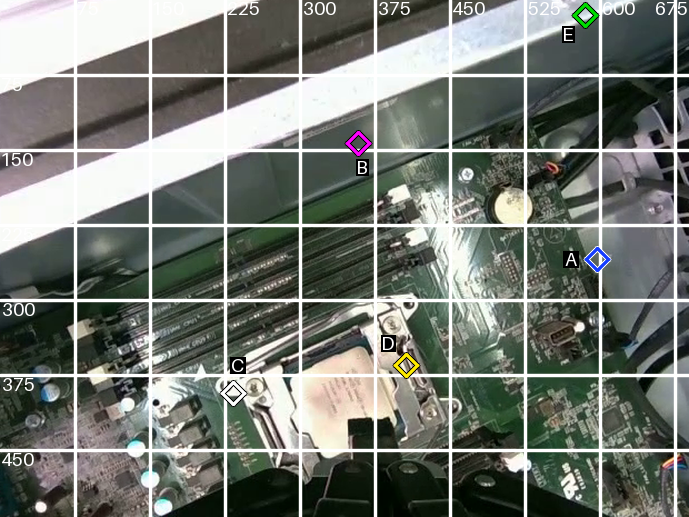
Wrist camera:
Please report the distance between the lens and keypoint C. Somewhere near 0.203m.
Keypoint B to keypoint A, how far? The distance is about 0.174m.
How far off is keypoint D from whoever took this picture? Keypoint D sits about 0.207m away.
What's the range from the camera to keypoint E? The depth is 0.066m.
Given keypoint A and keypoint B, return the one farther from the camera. That would be keypoint A.
